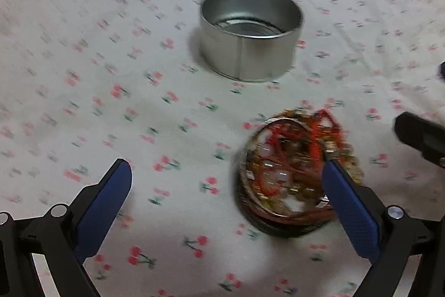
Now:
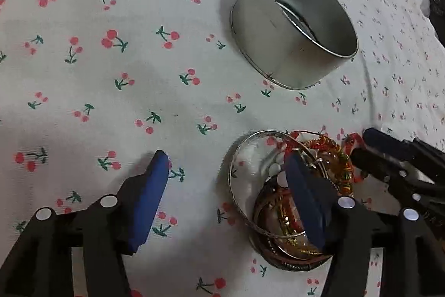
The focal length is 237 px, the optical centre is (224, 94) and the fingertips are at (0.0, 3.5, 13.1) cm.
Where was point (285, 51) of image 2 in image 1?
[236, 55]
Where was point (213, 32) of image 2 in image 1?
[186, 64]
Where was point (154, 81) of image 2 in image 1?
[150, 109]
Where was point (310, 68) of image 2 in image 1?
[272, 59]
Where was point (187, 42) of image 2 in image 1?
[168, 77]
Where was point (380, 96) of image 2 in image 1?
[372, 55]
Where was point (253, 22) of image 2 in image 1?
[209, 45]
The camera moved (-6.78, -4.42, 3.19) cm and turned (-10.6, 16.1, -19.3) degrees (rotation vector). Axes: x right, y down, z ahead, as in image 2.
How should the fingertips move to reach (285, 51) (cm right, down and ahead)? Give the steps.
Same point in image 1: (236, 55)
Lens distortion: small
With the camera's turn undone = (236, 55) rotated by (10.6, -16.1, 19.3) degrees = (190, 3)
Parallax in x = 190 - 285 = -95 px
Pixels from centre = 190 - 224 = -34 px
Depth = (focal length × move right - pixels from centre × move ahead) / parallax = (237 × (-6.78) - (-34) × 3.19) / (-95) = (-1606.86 - (-108.46)) / (-95) = -1498.4 / (-95) = 15.8 cm
Right of the camera ≈ 4.2 cm
Down from the camera ≈ -3.0 cm
From the fingertips = (right, down, depth) - fingertips = (4.2, -3.0, 15.8) - (0.0, 3.5, 13.1) = (4.2, -6.5, 2.7) cm
If I closed now, would that point be between the fingertips? no
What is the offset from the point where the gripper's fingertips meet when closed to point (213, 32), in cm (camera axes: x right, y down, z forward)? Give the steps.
Same point in image 1: (186, 64)
Lens distortion: small
With the camera's turn undone = (186, 64) rotated by (10.6, -16.1, 19.3) degrees = (132, -11)
Parallax in x = 132 - 213 = -81 px
Pixels from centre = 132 - 224 = -92 px
Depth = (focal length × move right - pixels from centre × move ahead) / parallax = (237 × (-6.78) - (-92) × 3.19) / (-81) = (-1606.86 - (-293.48)) / (-81) = -1313.38 / (-81) = 16.2 cm
Right of the camera = (x - centre x) × depth / focal length = (213 - 224) × 16.2 / 237 = -0.8 cm
Down from the camera = (y - centre y) × depth / focal length = (32 - 94) × 16.2 / 237 = -4.2 cm
From the fingertips = (right, down, depth) - fingertips = (-0.8, -4.2, 16.2) - (0.0, 3.5, 13.1) = (-0.8, -7.7, 3.1) cm
If I closed now, would that point be between the fingertips? no
